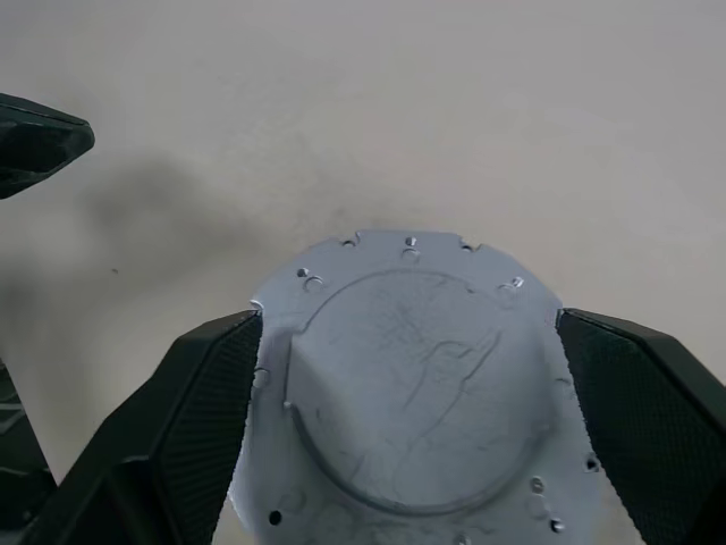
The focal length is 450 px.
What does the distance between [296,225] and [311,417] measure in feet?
0.402

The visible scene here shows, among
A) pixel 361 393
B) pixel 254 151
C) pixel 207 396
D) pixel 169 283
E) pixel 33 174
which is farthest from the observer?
pixel 254 151

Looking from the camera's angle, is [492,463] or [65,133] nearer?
[492,463]

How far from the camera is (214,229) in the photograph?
0.209m

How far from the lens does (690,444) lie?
2.43 inches

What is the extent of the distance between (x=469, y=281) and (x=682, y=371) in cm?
4.9

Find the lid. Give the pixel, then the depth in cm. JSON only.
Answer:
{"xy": [421, 386], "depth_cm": 9.4}

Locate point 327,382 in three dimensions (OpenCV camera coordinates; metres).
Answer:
(-0.006, 0.023, 0.096)

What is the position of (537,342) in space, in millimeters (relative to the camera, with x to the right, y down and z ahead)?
(39, 15, 98)

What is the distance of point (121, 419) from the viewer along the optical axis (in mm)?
60

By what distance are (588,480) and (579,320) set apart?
0.031 meters

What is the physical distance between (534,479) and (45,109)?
0.171 metres

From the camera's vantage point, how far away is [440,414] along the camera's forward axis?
9.0 centimetres

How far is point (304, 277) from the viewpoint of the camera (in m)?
0.112

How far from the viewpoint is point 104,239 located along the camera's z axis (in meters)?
0.215

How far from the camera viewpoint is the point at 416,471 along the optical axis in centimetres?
8.5

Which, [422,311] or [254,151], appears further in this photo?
[254,151]

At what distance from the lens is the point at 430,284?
0.108 metres
